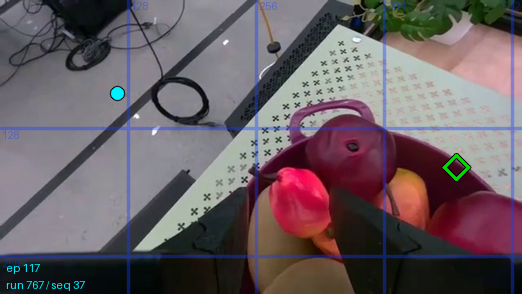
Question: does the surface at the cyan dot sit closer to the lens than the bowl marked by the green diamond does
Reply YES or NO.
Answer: NO.

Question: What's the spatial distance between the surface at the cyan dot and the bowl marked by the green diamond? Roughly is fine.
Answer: About 187 cm.

